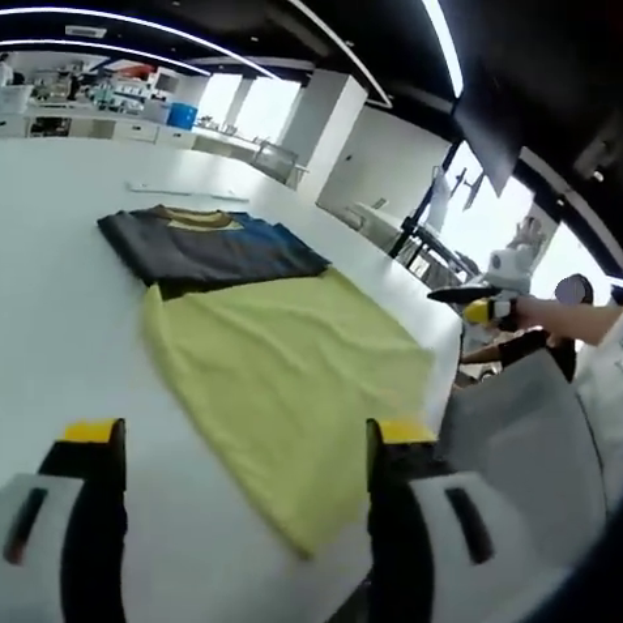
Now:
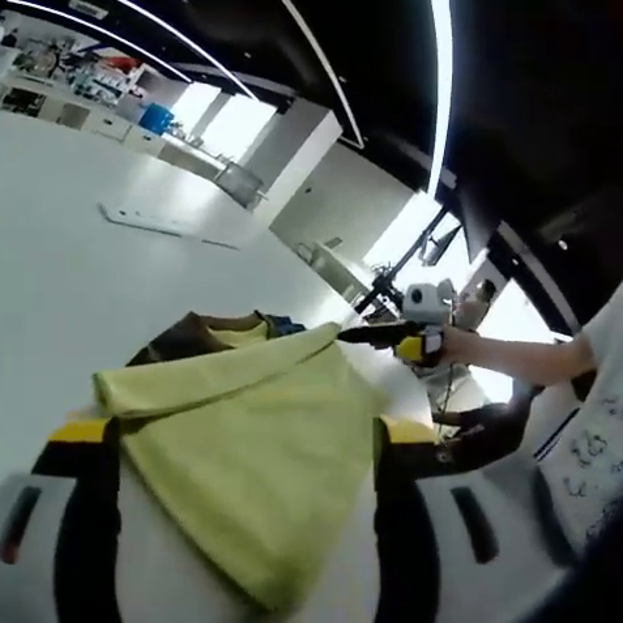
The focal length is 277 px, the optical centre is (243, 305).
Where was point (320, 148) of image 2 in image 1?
[350, 114]
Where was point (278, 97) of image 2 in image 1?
[297, 72]
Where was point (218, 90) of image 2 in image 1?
[240, 77]
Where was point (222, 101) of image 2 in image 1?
[246, 86]
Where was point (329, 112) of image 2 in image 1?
[349, 78]
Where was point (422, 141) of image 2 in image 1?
[443, 90]
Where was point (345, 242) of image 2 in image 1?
[389, 201]
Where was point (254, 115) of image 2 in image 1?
[280, 94]
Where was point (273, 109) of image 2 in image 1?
[297, 84]
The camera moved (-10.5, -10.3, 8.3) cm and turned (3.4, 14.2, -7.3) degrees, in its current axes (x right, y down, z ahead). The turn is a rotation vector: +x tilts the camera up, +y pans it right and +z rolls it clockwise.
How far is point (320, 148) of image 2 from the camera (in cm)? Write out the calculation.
In image 1: (350, 114)
Lens distortion: too large to triangulate
Estimated depth ~ 410.2 cm
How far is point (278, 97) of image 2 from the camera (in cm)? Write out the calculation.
In image 1: (297, 72)
Lens distortion: too large to triangulate
Estimated depth ~ 449.7 cm
